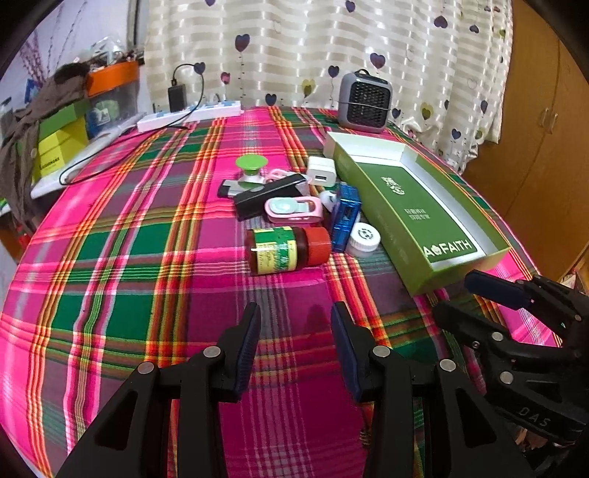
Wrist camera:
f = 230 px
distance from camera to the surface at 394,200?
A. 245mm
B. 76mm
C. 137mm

A

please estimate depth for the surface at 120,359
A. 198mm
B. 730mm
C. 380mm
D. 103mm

D

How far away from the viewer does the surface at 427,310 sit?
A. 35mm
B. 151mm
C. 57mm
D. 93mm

B

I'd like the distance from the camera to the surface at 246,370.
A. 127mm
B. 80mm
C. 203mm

B

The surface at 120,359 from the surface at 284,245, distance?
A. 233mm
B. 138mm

B

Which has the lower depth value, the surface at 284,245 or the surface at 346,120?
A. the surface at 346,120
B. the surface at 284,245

B

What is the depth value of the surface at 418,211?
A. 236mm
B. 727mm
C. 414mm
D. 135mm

A

